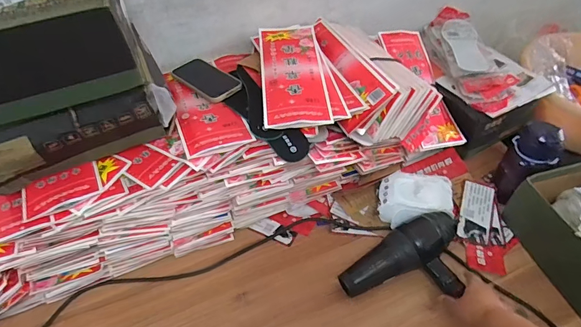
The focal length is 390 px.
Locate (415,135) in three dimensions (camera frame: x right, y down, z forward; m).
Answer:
(0.260, -0.057, 0.800)

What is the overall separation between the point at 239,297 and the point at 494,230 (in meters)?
0.54

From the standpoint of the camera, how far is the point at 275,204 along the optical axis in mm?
808

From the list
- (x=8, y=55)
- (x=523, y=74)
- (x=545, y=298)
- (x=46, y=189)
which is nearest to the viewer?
(x=8, y=55)

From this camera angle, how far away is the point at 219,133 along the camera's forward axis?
66.4 centimetres

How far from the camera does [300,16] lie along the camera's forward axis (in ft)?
2.89

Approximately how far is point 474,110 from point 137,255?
76.7cm

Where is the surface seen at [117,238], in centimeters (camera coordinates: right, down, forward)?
(-31.2, 13.5, 69.4)

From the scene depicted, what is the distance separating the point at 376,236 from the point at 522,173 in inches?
12.74

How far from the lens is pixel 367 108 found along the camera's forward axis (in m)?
0.72

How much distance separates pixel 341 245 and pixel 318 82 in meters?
0.33

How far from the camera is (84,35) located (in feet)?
1.66

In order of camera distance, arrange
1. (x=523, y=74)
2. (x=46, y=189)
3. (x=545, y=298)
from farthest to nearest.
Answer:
(x=523, y=74)
(x=545, y=298)
(x=46, y=189)

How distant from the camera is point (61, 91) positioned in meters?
0.55

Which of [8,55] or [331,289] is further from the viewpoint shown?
[331,289]

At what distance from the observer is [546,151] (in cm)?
71.5

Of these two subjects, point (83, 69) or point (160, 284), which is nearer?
point (83, 69)

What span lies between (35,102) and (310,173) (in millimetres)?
484

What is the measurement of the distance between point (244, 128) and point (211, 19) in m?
0.28

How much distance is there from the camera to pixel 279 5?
848 millimetres

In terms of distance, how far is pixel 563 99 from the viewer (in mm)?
941

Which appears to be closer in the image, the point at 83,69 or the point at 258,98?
the point at 83,69

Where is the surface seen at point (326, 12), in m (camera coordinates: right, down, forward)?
(0.085, -0.354, 0.905)
